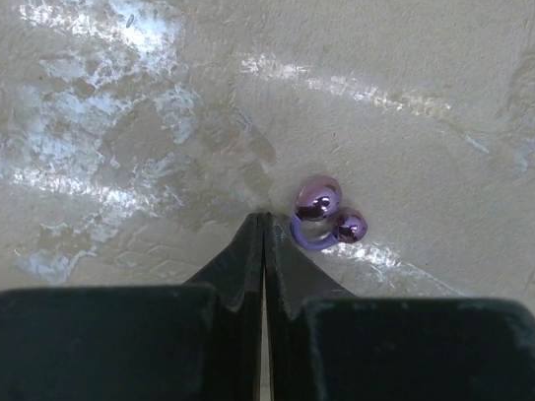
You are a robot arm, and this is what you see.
**I need to line up with the earbud near column 317, row 200. How far sideways? Round it. Tell me briefly.**
From here, 2 cm to the right.

**Along the viewing direction, how far away is the earbud near column 317, row 200? Round it. Tell me briefly.**
14 cm.

